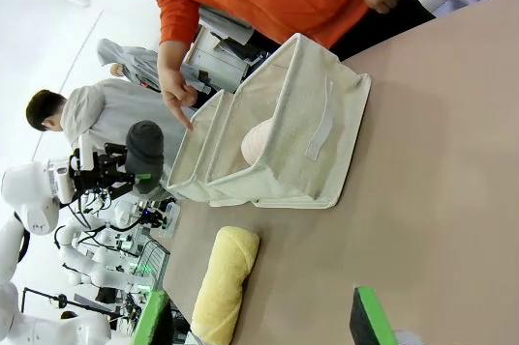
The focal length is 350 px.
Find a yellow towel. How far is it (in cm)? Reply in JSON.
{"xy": [224, 284], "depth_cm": 59.8}
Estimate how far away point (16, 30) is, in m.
3.770
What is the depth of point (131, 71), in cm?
243.6
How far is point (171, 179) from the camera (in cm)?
93.3
